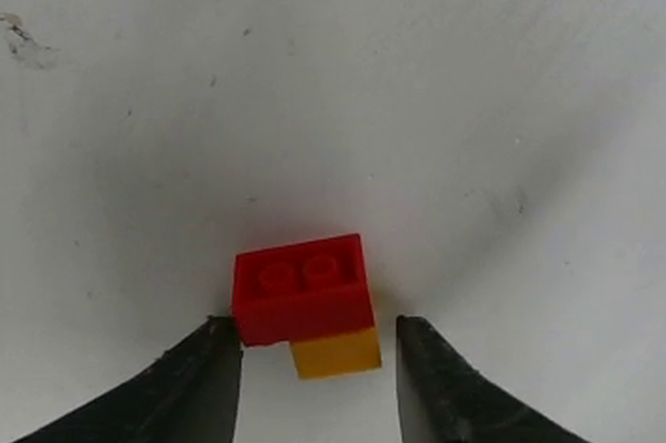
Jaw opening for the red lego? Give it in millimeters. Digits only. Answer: 24
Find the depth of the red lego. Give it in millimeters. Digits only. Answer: 130
